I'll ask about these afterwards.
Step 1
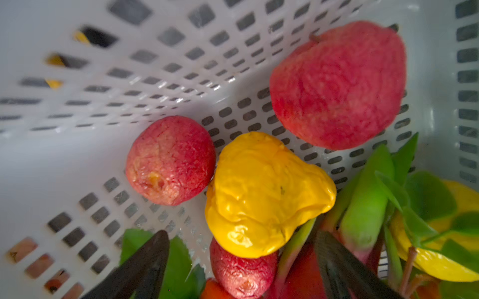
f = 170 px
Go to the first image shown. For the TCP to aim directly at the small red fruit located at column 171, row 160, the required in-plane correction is 0.04m left and 0.04m up.
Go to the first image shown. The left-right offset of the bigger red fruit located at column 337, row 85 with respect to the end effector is 0.04m right.
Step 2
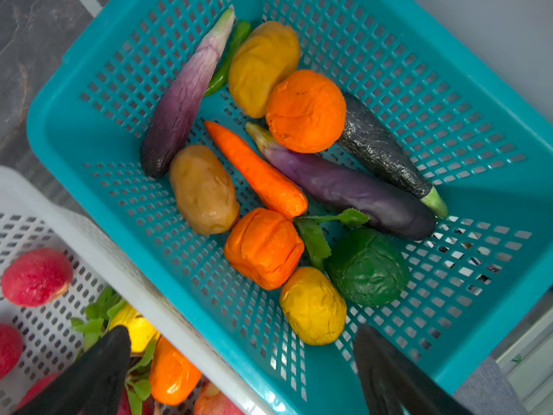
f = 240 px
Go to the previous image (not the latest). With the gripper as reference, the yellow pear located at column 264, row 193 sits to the right.
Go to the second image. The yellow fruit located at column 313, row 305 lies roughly 0.13m from the fingertips.
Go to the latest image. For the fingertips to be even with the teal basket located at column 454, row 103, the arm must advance 0.14m.
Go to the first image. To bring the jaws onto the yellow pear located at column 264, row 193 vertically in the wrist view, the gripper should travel 0.03m up.
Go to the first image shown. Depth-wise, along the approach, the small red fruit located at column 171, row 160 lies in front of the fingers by 0.02m.
